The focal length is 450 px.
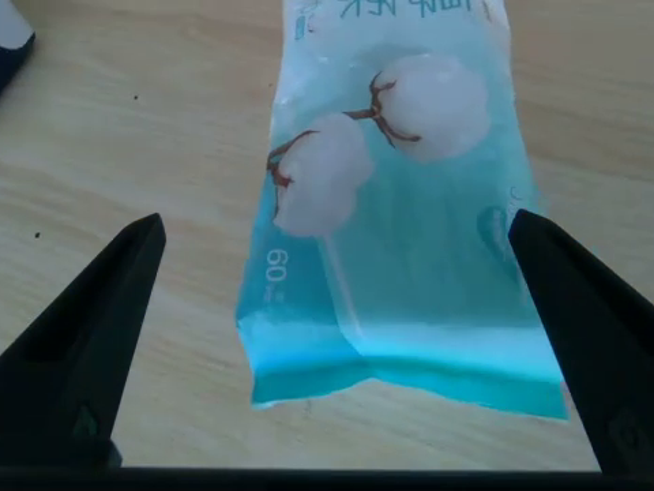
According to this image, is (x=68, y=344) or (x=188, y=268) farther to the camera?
(x=188, y=268)

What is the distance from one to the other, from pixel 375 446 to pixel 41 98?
284mm

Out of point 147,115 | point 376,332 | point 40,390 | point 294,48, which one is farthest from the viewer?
point 147,115

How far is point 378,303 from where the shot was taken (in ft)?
0.451

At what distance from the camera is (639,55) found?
0.775ft

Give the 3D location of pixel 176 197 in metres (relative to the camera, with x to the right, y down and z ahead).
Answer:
(-0.078, -0.025, 0.227)

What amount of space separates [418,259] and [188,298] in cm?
11.1

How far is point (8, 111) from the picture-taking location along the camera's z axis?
275 millimetres

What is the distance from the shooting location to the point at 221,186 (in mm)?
228

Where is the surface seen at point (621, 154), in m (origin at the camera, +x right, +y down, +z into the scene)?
(0.140, -0.043, 0.215)

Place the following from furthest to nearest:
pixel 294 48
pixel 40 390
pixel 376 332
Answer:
pixel 294 48 → pixel 376 332 → pixel 40 390

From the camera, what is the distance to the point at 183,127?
0.249 meters

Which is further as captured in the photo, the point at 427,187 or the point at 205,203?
the point at 205,203

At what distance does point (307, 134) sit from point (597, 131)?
153 mm

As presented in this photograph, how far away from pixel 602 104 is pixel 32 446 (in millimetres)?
266

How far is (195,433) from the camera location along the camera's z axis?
174mm

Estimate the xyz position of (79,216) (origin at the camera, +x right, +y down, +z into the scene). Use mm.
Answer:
(-131, -16, 228)

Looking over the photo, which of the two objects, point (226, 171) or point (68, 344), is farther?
point (226, 171)

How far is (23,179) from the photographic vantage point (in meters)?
0.245

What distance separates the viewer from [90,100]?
0.875 ft

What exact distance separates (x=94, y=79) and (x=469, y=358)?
275 millimetres

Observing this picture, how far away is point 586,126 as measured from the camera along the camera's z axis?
8.86 inches

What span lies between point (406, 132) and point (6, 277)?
0.206 m
